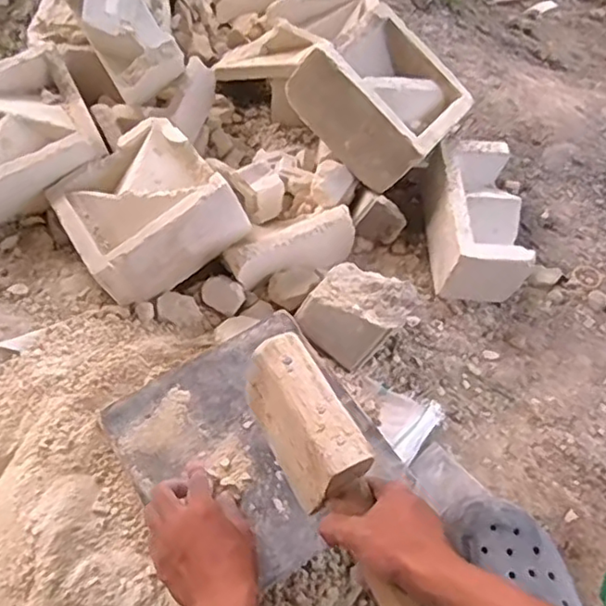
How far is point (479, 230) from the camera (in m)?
0.792
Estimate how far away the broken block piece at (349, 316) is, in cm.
76.0
